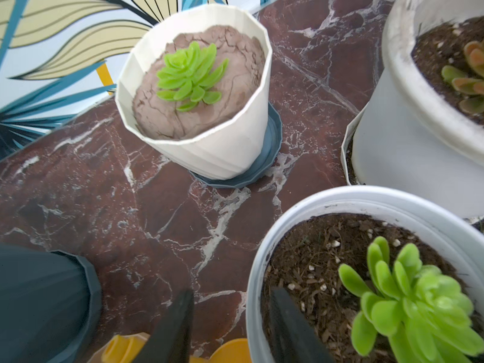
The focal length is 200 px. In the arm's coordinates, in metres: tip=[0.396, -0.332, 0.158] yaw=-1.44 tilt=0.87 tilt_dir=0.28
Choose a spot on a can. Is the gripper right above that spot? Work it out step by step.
Can: at (126, 346)
Where the gripper would land: (254, 279)
Gap right in the image: about -0.082 m
Gap up in the image: about -0.036 m
Image right, in the arm's axes = (cos(yaw), sin(yaw)) = (cos(-1.44), sin(-1.44)) = (0.130, -0.991)
Image up, in the arm's axes = (-sin(yaw), cos(yaw)) = (0.991, 0.130)
Move = gap right * image right + gap up * image up = -0.082 * (0.130, -0.991) + (-0.036) * (0.991, 0.130) = (-0.046, 0.077) m
Target = tip + move = (0.396, -0.332) + (-0.046, 0.077) = (0.350, -0.255) m
Length of the move = sqrt((-0.046)^2 + 0.077^2) = 0.090 m
Lined up (within 0.02 m)? 0.090 >= 0.02, so no
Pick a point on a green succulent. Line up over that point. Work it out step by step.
Green succulent: at (413, 302)
Where the gripper would land: (254, 279)
Gap right in the image: about 0.088 m
Gap up in the image: about -0.004 m
Image right, in the arm's axes = (cos(yaw), sin(yaw)) = (cos(-1.44), sin(-1.44)) = (0.130, -0.991)
Image up, in the arm's axes = (-sin(yaw), cos(yaw)) = (0.991, 0.130)
Move = gap right * image right + gap up * image up = 0.088 * (0.130, -0.991) + (-0.004) * (0.991, 0.130) = (0.007, -0.088) m
Target = tip + move = (0.396, -0.332) + (0.007, -0.088) = (0.403, -0.420) m
Length of the move = sqrt(0.007^2 + (-0.088)^2) = 0.088 m
Lined up before moving (within 0.02 m)? 0.088 >= 0.02, so no
